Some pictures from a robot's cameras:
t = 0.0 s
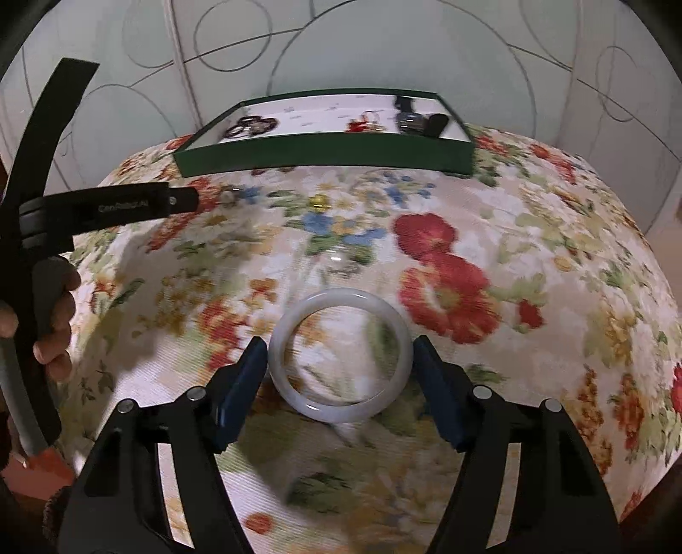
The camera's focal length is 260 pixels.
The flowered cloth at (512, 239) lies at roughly 165 millimetres from the camera.
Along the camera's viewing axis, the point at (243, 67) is 316 millimetres out.
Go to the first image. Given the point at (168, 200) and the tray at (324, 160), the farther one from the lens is the tray at (324, 160).
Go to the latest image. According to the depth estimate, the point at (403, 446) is 94 millimetres from the camera.
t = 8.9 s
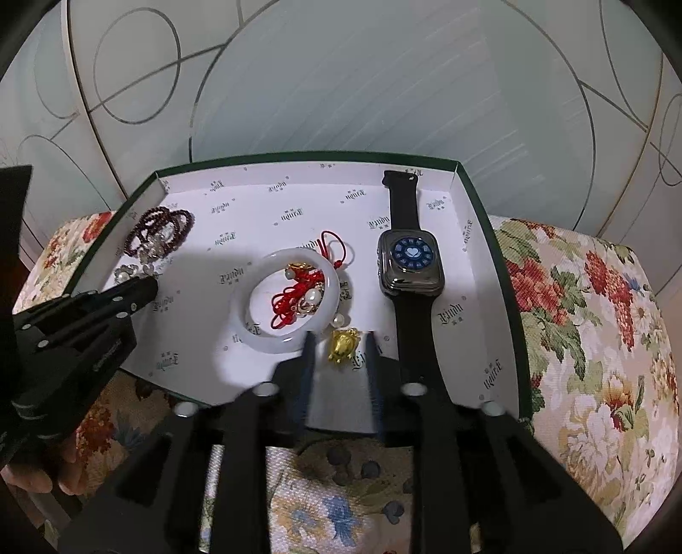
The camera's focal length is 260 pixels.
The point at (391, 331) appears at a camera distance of 145 millimetres.
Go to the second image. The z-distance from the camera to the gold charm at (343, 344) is 136 millimetres.
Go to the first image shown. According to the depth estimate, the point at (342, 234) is 175 millimetres from the camera.
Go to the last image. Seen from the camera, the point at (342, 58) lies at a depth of 157 millimetres.
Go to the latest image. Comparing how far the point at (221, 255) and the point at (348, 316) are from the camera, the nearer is the point at (348, 316).
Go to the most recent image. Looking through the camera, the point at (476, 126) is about 185 millimetres away.
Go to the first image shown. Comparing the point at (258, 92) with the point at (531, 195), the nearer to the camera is the point at (531, 195).
